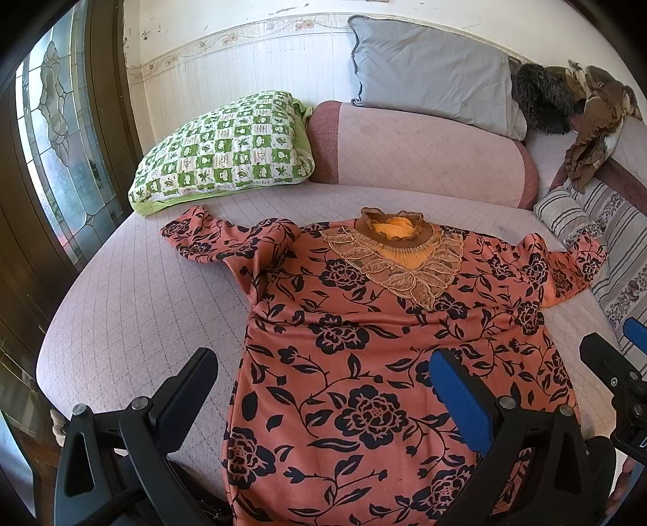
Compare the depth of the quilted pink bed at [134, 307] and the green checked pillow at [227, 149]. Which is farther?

The green checked pillow

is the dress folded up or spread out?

spread out flat

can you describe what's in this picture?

an orange dress with a black floral print is laid out on a pale quilted seat with cushions behind it, and black and blue grippers reach in from the bottom and right.

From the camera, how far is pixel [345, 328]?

0.302 m

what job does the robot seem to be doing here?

handling or folding a dress

